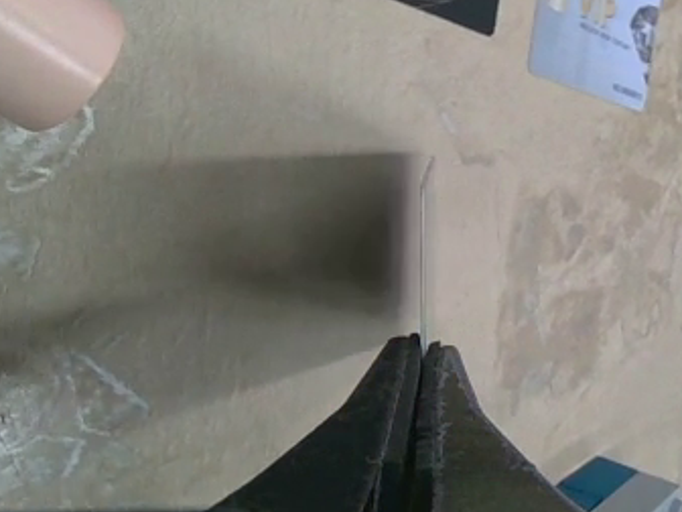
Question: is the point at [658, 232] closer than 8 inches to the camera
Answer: No.

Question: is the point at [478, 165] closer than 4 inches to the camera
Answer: No.

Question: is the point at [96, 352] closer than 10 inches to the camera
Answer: Yes.

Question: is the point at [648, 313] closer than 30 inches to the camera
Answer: Yes.

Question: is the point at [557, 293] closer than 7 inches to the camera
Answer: No.

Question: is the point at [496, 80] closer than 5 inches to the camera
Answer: No.

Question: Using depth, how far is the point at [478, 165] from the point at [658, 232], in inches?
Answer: approx 5.5 inches

